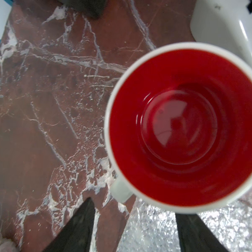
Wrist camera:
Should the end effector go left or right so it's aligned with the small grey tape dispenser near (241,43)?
right
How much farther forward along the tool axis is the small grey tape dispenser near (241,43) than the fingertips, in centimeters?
5.4
